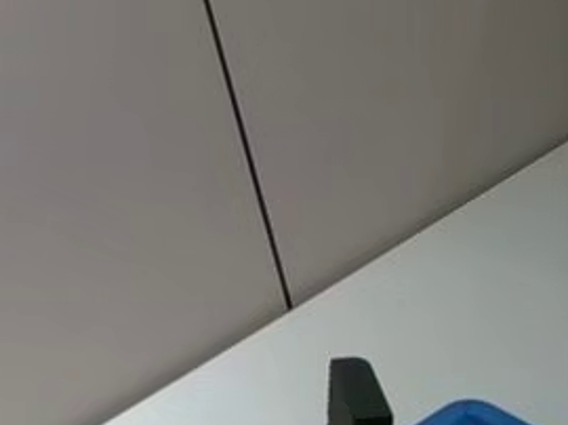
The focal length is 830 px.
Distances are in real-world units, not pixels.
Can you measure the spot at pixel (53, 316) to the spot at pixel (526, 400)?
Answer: Approx. 280mm.
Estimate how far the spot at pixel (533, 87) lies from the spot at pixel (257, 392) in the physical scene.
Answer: Approx. 371mm.
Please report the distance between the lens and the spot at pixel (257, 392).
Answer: Approx. 553mm.
